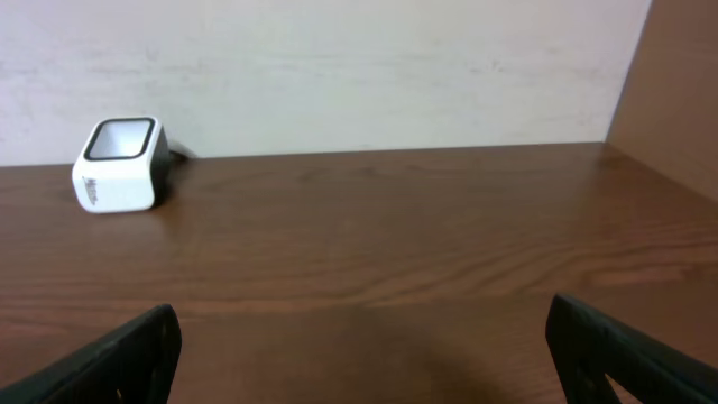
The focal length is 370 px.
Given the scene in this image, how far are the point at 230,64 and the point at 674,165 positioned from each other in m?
0.68

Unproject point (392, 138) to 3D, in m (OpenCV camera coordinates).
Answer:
(0.062, -0.104, 0.617)

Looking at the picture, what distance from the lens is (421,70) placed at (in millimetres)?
566

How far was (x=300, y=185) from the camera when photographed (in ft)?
1.69

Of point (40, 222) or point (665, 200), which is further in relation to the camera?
point (665, 200)

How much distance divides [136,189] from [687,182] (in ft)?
2.46

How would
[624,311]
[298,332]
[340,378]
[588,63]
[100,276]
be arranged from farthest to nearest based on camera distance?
[588,63], [100,276], [624,311], [298,332], [340,378]

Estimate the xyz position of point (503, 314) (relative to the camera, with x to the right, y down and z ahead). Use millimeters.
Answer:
(128, 99, 315)

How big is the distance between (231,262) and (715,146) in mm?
635

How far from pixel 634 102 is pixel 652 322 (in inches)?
17.65

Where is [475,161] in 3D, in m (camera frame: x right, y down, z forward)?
(0.194, -0.064, 0.592)

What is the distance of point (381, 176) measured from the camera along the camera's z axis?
54.0cm

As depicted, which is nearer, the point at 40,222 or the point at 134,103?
the point at 40,222

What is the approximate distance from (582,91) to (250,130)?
56.1cm

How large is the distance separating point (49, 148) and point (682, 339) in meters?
0.81

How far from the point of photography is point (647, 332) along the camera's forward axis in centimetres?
30.1

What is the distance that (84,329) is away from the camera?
29.7cm

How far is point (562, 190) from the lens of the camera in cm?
50.9

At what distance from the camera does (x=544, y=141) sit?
2.149 feet

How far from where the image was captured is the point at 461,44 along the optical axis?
554 mm

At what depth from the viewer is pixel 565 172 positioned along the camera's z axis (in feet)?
1.83

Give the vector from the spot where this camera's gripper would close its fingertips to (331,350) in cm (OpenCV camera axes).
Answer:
(-1.9, 8.3, 18.9)

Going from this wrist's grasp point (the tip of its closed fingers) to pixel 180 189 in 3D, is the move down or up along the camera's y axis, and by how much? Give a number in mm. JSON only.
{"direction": "up", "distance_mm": 50}

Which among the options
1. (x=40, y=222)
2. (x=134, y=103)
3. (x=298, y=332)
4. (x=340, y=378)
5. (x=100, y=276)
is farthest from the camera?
(x=134, y=103)

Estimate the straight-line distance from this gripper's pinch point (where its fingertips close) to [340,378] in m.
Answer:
0.19

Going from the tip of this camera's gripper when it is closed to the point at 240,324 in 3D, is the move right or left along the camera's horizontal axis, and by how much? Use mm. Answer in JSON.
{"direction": "left", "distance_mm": 96}

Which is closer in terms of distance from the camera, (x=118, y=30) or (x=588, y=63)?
(x=118, y=30)
